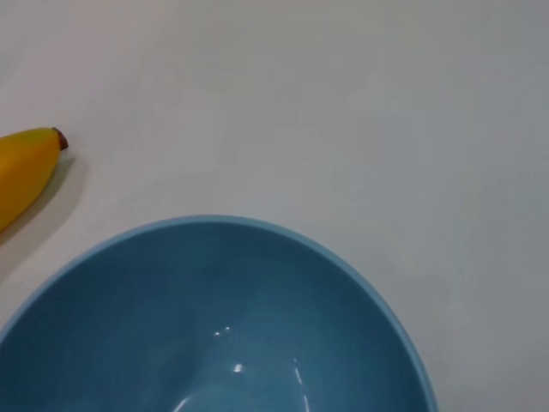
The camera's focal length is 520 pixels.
true distance the surface at [105, 391] to the surface at [204, 73]: 17.9 centimeters
Distance (the surface at [525, 305], the surface at [422, 144]): 9.2 centimeters
the surface at [525, 305] observed depth: 22.7 centimeters
closer: the surface at [129, 151] or the surface at [519, 281]: the surface at [519, 281]
the surface at [129, 151] ↔ the surface at [401, 80] distance: 15.2 centimeters
the surface at [204, 73] depth estimate: 29.7 centimeters
farther object (the surface at [105, 391] | the surface at [401, 80]): the surface at [401, 80]
